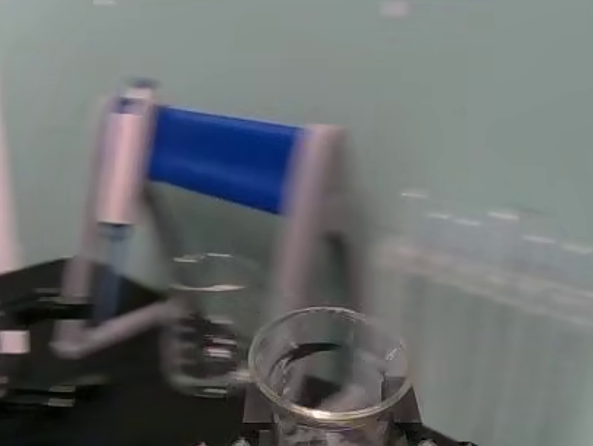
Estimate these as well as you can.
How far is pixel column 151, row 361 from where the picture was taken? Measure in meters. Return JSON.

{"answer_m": 0.606}

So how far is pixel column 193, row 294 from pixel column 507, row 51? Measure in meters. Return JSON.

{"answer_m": 0.323}

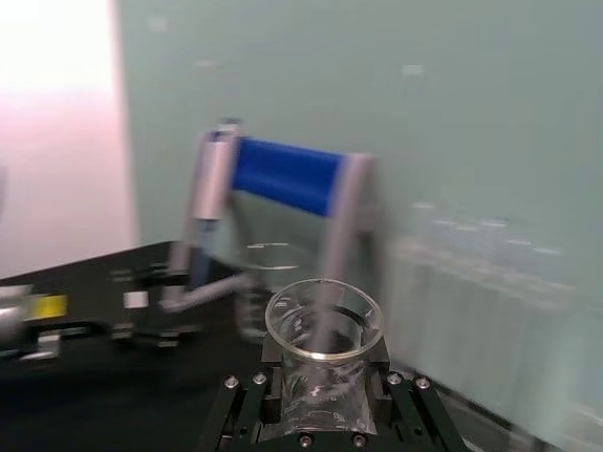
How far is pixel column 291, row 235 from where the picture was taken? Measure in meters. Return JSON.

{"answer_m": 0.651}

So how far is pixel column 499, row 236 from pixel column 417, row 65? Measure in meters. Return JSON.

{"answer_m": 0.202}

